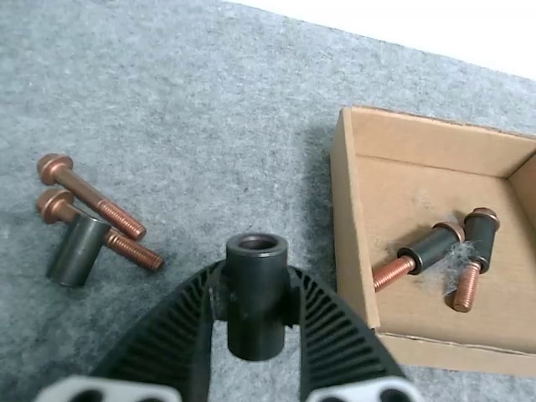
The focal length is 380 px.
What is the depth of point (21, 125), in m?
0.24
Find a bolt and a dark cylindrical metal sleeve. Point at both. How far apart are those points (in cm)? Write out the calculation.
Bolt: pixel (54, 167), depth ≈ 21.3 cm
Dark cylindrical metal sleeve: pixel (255, 272), depth ≈ 11.0 cm
Difference across the image ≈ 12.5 cm
Depth difference = 21.3 − 11.0 = 10.3 cm
Straight-line distance = √(difference across the image² + depth difference²) = √(12.5² + 10.3²) = 16.2 cm
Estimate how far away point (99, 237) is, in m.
0.19
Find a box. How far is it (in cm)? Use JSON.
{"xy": [408, 172], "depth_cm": 27.8}
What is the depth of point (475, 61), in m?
0.41
